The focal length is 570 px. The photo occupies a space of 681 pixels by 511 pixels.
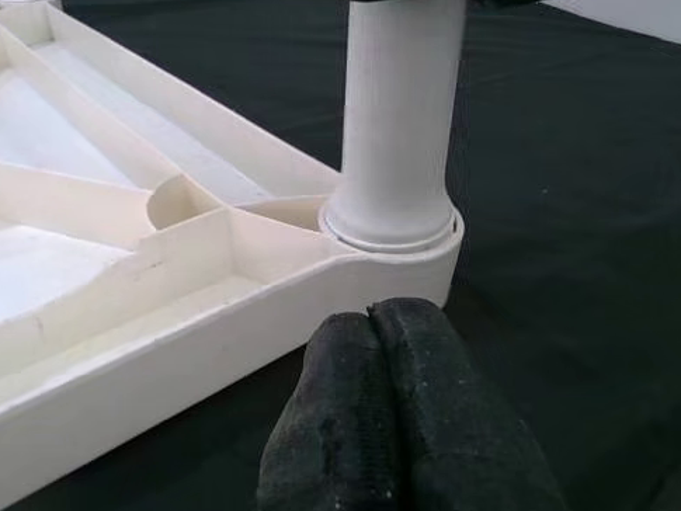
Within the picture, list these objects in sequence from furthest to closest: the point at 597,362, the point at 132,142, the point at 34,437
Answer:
the point at 132,142 → the point at 597,362 → the point at 34,437

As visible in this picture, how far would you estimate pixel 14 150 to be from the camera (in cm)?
28.7

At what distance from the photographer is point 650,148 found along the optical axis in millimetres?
349

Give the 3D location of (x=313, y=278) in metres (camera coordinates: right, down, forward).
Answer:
(-0.008, 0.007, 0.166)

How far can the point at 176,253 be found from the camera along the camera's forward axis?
19.0 centimetres

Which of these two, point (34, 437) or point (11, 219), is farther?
point (11, 219)

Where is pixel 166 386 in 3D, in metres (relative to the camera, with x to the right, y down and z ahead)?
(-0.046, 0.035, 0.150)

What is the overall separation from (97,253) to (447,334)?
177 millimetres

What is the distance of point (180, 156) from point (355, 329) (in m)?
0.228

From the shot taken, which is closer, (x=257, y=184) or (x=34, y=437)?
(x=34, y=437)

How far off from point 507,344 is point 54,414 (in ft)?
0.462

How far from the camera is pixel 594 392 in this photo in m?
0.180

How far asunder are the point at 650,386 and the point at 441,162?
0.329 ft

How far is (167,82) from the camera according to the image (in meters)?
0.312

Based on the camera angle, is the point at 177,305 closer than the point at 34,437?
No

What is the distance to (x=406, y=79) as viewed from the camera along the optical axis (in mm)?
154

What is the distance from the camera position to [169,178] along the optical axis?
21.9cm

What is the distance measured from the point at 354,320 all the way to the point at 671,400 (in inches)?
5.68

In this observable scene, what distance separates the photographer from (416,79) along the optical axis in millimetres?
155

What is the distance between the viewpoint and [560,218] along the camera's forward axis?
0.886 ft

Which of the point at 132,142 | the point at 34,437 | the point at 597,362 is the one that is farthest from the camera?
the point at 132,142

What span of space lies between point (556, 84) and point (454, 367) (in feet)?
1.398

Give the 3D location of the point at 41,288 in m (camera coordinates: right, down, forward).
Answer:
(-0.108, 0.012, 0.203)
